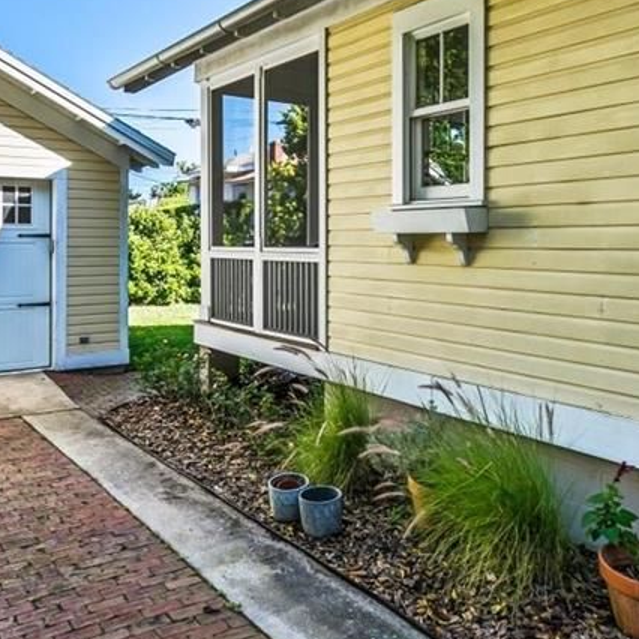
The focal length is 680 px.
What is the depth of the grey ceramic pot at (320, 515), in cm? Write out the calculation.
Endpoints: (322, 484), (322, 539)
Physical size ≈ 32.7 cm
Size in pixels = 539 - 484 = 55 px
Distance from the camera = focal length × physical size / size in pixels = 680 × 32.7 / 55 = 404.3 cm
